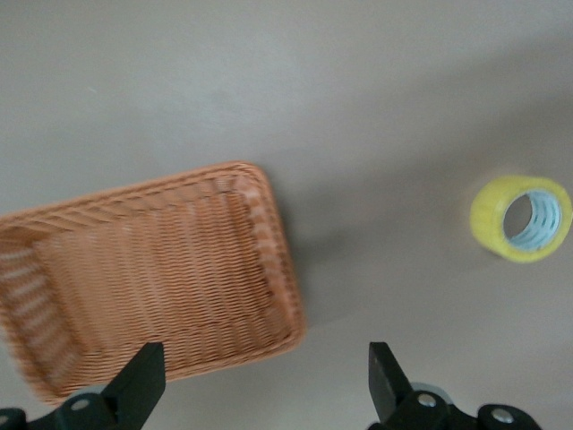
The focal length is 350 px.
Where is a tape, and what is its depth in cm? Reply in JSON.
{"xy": [546, 232], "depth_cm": 45.6}
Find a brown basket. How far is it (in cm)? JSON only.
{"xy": [175, 260], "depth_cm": 45.6}
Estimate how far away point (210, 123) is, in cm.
42.9
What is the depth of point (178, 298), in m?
0.467
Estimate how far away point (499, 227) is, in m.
0.434
